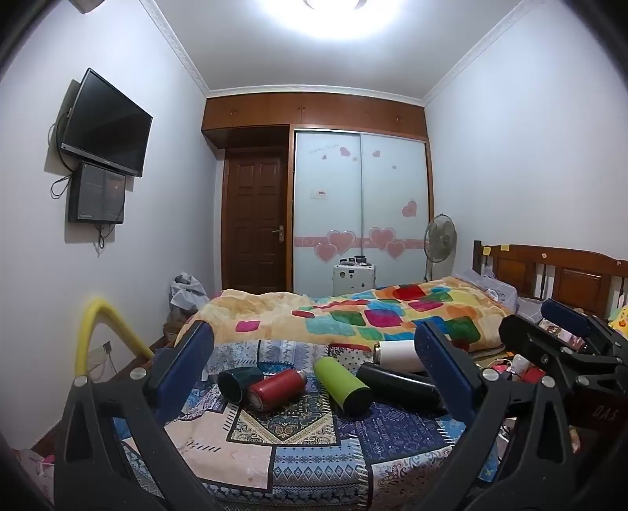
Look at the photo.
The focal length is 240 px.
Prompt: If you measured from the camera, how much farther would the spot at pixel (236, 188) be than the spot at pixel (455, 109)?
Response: 1.21 meters

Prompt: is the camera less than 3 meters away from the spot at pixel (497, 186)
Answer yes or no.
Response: yes

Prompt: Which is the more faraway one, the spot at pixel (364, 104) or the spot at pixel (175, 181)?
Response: the spot at pixel (364, 104)

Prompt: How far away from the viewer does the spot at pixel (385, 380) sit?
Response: 0.41 meters

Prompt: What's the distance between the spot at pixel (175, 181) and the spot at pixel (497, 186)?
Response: 2.62 meters

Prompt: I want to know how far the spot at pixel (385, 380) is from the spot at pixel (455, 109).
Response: 2.39 meters

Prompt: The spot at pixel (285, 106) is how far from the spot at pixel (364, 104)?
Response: 0.87 meters

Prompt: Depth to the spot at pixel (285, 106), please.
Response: 2.24 meters

